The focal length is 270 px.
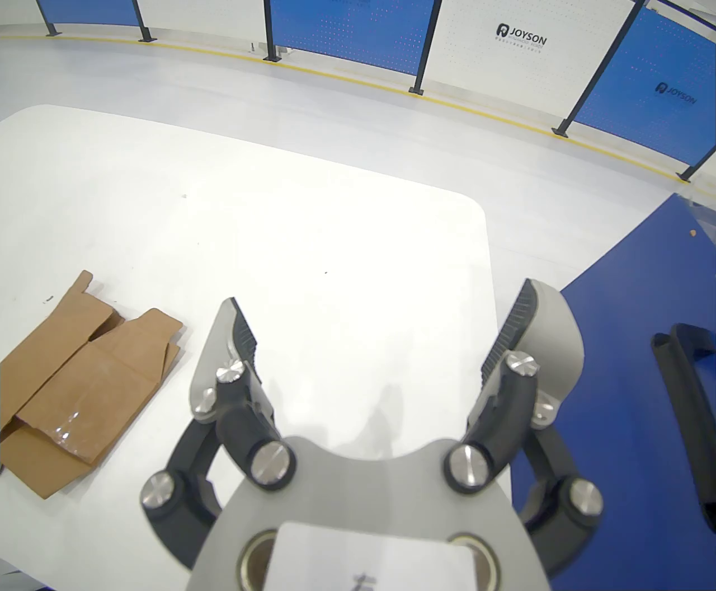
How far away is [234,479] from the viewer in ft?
0.695

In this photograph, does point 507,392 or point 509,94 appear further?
point 509,94

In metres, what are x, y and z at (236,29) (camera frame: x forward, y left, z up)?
(2.365, 1.238, 2.366)

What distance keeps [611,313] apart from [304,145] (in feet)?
6.391

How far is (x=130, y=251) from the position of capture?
0.325 meters

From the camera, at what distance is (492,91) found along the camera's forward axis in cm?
238.7

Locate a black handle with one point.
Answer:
[685, 385]

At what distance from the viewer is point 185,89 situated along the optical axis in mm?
2061

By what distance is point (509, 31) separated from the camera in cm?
202.9

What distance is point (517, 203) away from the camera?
5.904 feet

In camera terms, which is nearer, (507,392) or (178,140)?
(507,392)

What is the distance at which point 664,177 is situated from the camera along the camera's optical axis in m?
2.403

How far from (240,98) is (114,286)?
8.008 ft

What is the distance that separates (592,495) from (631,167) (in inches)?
139.35

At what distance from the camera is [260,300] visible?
0.316m

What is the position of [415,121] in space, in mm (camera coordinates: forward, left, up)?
(2278, -411, 1369)

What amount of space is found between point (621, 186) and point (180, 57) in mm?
4150

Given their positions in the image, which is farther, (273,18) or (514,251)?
(273,18)

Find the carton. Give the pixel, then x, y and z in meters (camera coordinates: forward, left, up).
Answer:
(84, 385), at (0.215, 0.249, -0.091)
